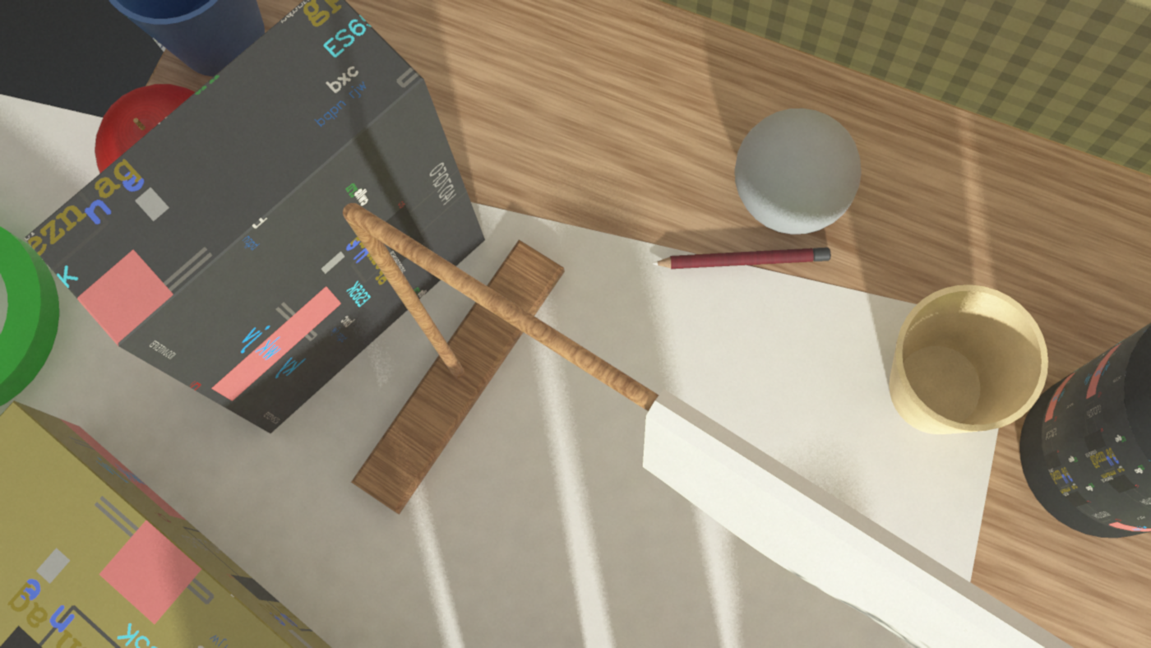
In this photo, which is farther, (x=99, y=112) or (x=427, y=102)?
(x=99, y=112)

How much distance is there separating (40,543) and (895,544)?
1.375 ft

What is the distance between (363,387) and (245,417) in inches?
2.94

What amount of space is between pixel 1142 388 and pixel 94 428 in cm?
52.9

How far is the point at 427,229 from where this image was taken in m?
0.657

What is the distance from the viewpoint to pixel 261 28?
0.760 m

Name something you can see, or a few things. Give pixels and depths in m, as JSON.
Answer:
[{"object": "pen", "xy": [746, 258], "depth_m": 0.718}, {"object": "cup", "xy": [967, 362], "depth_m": 0.702}]

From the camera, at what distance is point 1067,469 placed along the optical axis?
24.63 inches

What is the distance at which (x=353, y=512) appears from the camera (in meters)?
0.703

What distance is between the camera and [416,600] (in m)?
0.690

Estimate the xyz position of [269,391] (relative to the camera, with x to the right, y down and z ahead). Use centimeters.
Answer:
(-15.5, 3.4, 66.3)

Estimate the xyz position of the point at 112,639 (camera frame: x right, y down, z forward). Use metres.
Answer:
(-0.217, 0.148, 0.614)

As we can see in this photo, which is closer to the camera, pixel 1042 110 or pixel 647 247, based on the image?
pixel 647 247

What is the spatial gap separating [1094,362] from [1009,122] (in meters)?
0.463

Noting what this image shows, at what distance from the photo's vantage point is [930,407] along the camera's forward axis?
69.7cm

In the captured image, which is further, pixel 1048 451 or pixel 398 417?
pixel 398 417

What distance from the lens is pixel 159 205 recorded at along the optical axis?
1.701 feet

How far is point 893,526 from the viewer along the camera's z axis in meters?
0.687
